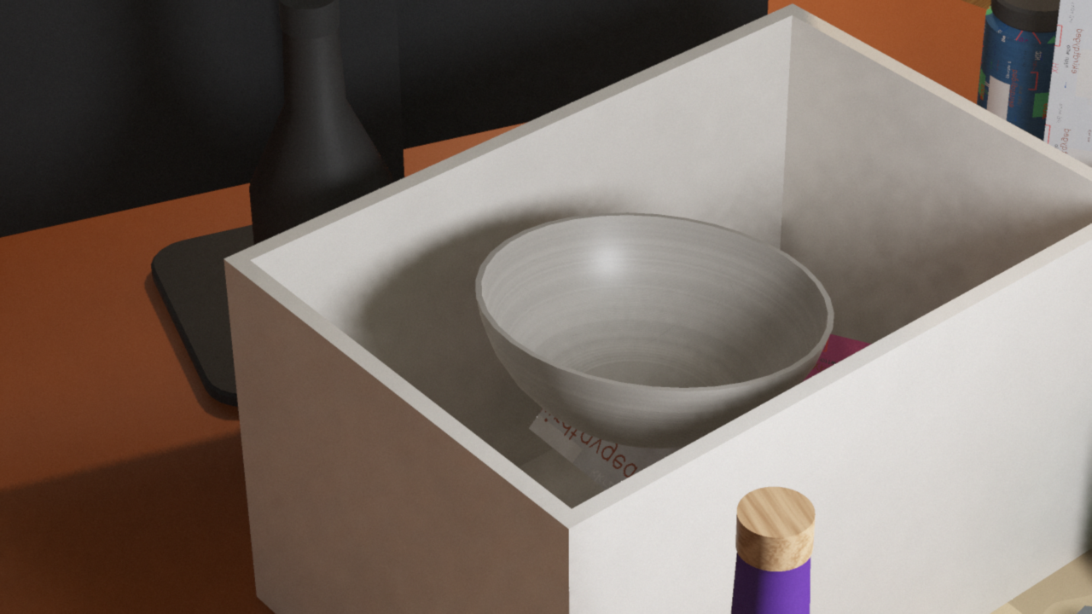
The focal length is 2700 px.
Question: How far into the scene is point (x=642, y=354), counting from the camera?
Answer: about 1.37 metres

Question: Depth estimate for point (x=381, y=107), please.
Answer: about 1.55 metres

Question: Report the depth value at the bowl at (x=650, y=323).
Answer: about 1.38 metres

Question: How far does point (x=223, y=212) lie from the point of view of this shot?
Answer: about 1.73 metres

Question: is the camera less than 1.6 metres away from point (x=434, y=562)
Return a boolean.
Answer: true

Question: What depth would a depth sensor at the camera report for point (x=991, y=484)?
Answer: about 1.36 metres

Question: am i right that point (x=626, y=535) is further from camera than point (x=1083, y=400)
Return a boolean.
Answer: false

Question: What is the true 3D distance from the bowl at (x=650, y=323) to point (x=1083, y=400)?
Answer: about 0.23 metres

